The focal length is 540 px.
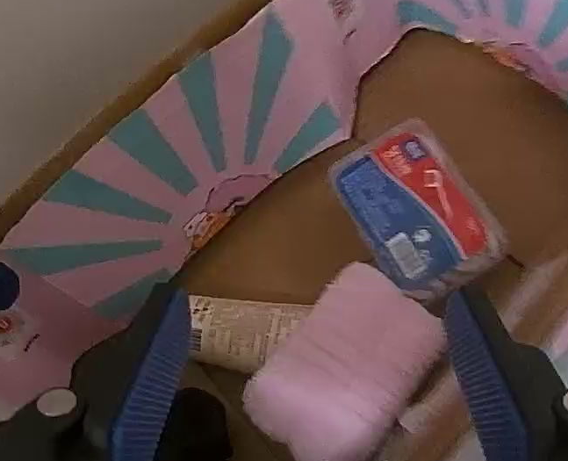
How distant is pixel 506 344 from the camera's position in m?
0.091

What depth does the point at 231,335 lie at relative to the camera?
24.0cm

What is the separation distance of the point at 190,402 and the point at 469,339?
0.169 m

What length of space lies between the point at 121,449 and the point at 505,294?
0.194 meters

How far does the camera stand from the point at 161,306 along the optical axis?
10.7 cm

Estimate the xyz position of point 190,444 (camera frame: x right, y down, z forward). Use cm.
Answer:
(-4.2, 9.6, 22.5)

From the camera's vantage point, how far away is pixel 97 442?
0.074 meters

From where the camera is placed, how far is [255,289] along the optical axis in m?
0.265

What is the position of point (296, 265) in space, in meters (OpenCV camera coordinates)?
(0.006, 0.017, 0.264)

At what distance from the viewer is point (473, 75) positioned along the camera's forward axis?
27.2 cm

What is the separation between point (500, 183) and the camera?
9.82 inches

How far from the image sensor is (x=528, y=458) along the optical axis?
0.069 meters

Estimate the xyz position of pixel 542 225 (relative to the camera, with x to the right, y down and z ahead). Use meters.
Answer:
(0.123, 0.000, 0.237)

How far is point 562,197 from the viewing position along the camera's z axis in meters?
0.239
